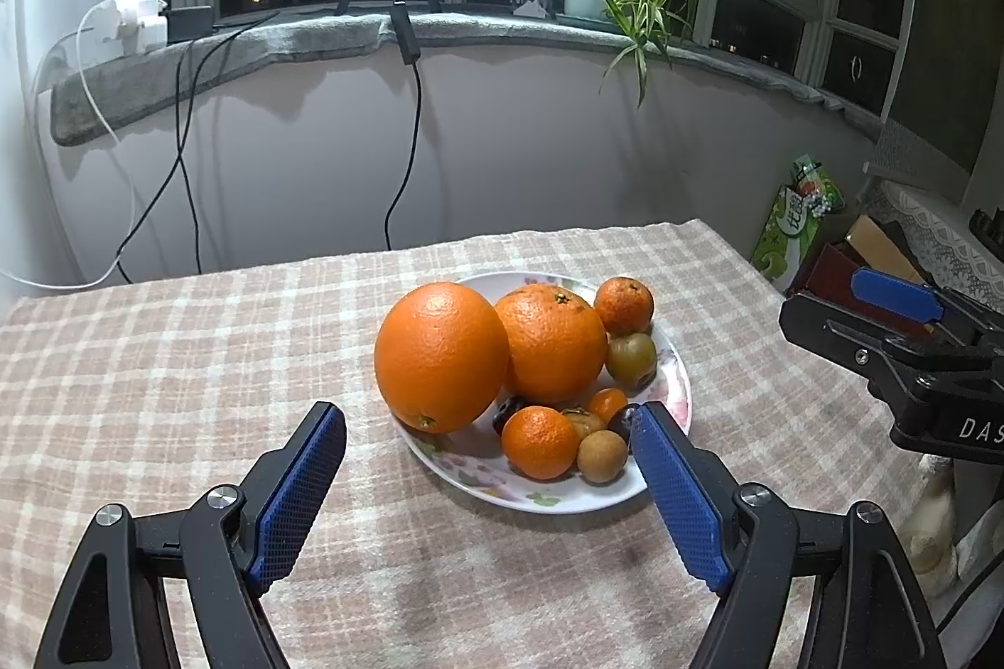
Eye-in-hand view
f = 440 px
**Question:** What is the distance between the camera and the big orange at column 440, row 345, in meters? Leave out the unit.
**Answer:** 0.183

**Question:** I'd like the distance from the camera to the plate at column 467, row 457. Measure in meters. Leave out the unit.
**Answer:** 0.204

**Question:** The big orange at column 440, row 345: how wide, in meters? Leave out the unit.
**Answer:** 0.062

**Question:** Estimate, in the real 3D scene, the distance from the big orange at column 440, row 345 to the plate at column 467, row 457. Measure in meters. Leave out the unit.
**Answer:** 0.064

